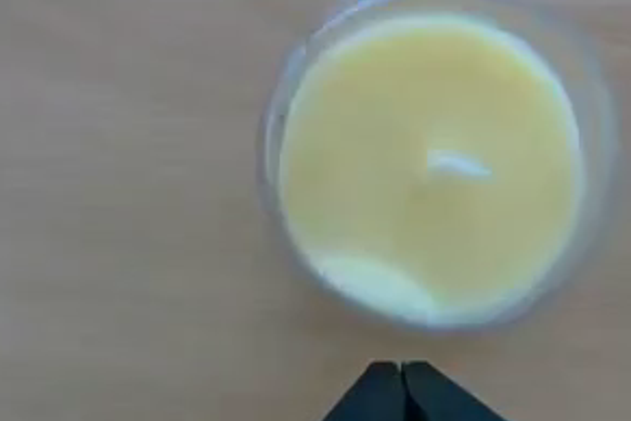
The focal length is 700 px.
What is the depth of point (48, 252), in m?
0.139
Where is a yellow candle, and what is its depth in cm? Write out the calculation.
Location: (432, 161)
Edges: (287, 117), (577, 214)
Size in the image = √((577 - 287)² + (214 - 117)²) = 306 px
True size ≈ 4.7 cm
Distance from the camera = focal length · true size / size in the image = 700 · 4.7 / 306 = 10.8 cm
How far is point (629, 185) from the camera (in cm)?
14.0
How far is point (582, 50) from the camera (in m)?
0.141
